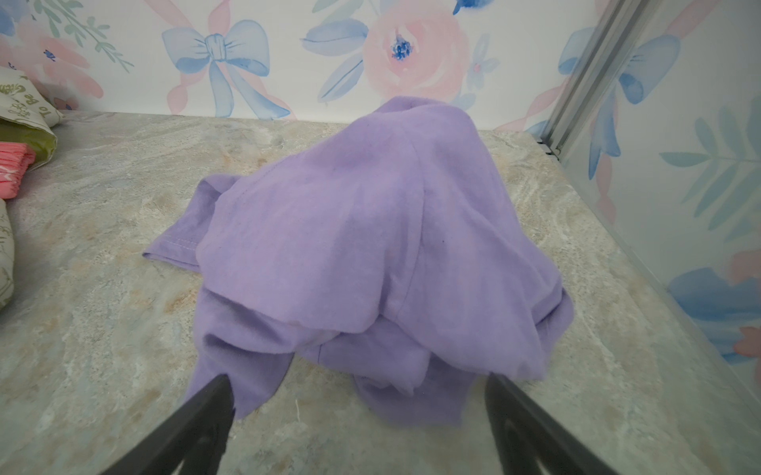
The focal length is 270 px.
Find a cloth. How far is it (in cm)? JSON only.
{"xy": [371, 238], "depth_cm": 13.2}
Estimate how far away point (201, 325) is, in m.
0.14
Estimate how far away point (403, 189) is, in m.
0.13
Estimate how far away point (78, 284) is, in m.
0.21
